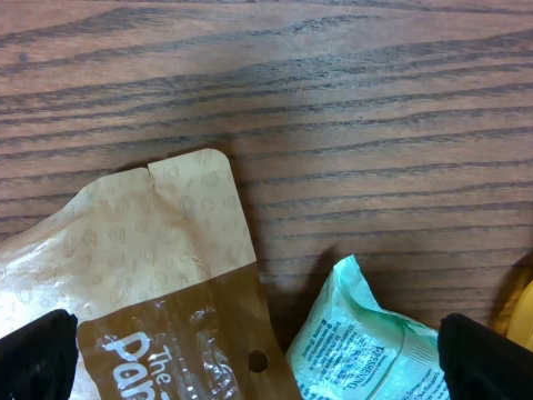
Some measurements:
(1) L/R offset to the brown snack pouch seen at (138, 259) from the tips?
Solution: 41 millimeters left.
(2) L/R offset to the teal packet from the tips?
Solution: 33 millimeters right.
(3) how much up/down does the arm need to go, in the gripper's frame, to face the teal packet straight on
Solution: 27 millimeters down.
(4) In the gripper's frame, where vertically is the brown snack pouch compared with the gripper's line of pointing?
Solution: 5 millimeters up.
